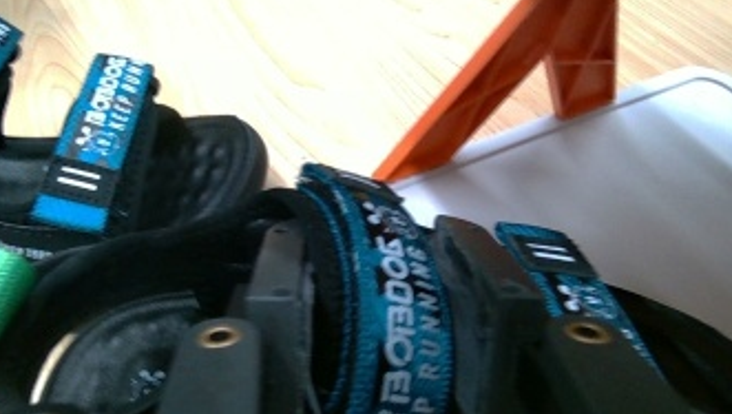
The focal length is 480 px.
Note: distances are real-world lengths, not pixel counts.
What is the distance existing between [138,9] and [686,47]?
350mm

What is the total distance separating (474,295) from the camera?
0.080 metres

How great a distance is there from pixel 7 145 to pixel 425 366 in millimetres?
164

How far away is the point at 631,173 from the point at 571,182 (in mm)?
33

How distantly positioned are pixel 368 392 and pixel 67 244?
11.1cm

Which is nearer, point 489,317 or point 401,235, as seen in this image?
point 489,317

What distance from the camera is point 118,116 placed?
0.496 feet

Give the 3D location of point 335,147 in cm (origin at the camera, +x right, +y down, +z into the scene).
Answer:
(-1.5, -2.9, 23.5)

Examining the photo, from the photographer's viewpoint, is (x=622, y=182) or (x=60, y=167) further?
(x=622, y=182)

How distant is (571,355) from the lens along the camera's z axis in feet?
0.206

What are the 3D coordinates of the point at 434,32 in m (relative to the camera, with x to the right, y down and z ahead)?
(0.043, -0.110, 0.309)

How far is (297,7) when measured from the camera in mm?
312

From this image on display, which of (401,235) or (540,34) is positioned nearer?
(401,235)

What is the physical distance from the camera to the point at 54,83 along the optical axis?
9.56 inches

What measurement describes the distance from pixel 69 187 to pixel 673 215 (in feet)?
0.789

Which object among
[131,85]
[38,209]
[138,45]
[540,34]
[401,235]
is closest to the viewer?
[401,235]

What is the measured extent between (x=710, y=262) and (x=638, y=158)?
59 mm

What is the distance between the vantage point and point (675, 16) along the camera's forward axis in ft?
1.149

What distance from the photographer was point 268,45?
0.283m

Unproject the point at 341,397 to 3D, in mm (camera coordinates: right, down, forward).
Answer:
(-4, 31, 77)

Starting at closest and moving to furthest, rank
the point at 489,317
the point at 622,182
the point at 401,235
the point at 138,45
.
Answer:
1. the point at 489,317
2. the point at 401,235
3. the point at 622,182
4. the point at 138,45

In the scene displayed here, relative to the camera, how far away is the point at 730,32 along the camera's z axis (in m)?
0.344

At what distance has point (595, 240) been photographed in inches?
8.21
